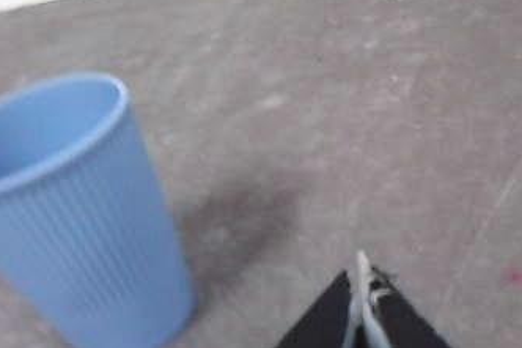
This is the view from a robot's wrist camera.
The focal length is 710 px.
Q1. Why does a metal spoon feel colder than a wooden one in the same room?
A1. Metal conducts heat away from your hand faster than wood does.

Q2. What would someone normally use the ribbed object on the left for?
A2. Holding drinks

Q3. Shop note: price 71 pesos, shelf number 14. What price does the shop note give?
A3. The note gives a price of 71 pesos.

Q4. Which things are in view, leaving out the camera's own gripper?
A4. A blue cup, a greyish surface

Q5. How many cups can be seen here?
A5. Just one

Q6. Approach-axis distance from fingertips to the cup at x=60, y=218, please. (in cm)
A6. 11.7cm

